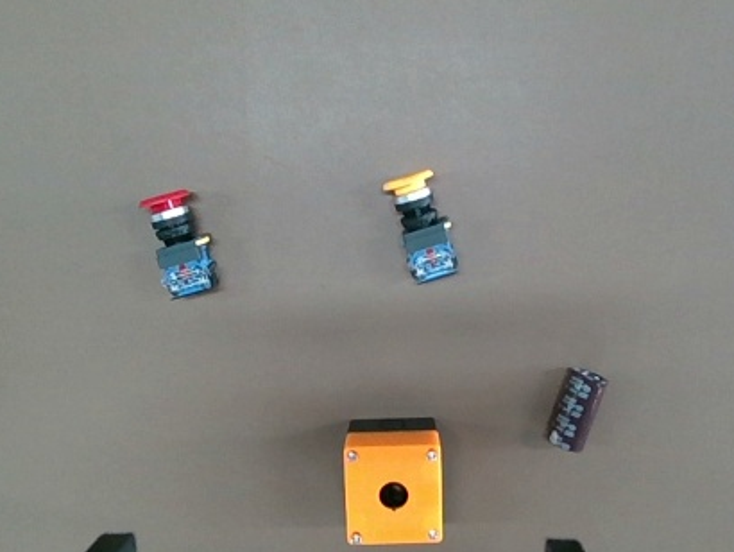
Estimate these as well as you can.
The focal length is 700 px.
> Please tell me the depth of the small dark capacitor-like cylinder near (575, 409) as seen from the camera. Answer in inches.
21.0 in.
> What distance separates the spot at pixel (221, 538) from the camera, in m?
0.583 m.
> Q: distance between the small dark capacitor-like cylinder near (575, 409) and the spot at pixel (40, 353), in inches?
17.0 in.
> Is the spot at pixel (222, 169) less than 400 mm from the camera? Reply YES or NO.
NO.
